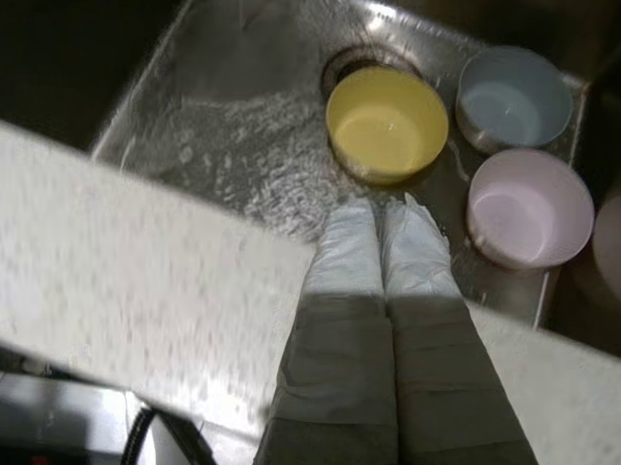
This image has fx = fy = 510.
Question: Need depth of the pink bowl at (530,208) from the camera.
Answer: About 459 mm

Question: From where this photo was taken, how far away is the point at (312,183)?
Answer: About 496 mm

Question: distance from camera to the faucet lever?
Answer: I'd need a view that shows the faucet lever, and this one doesn't.

